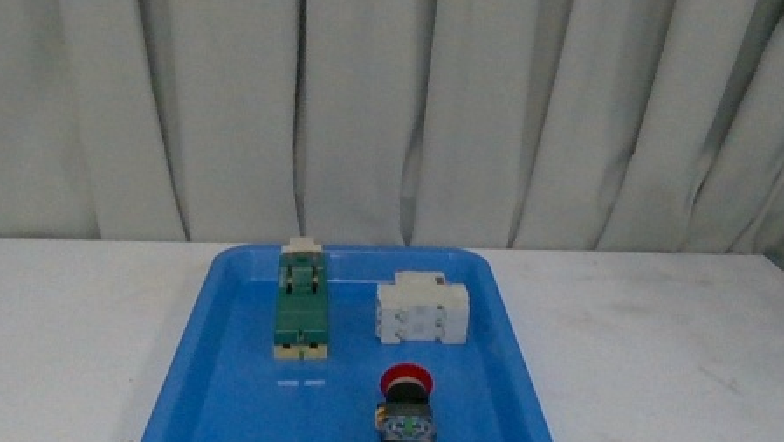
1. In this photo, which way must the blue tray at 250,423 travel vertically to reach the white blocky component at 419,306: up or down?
up
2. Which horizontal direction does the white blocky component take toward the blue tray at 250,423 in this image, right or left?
left
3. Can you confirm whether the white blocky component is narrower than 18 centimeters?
yes
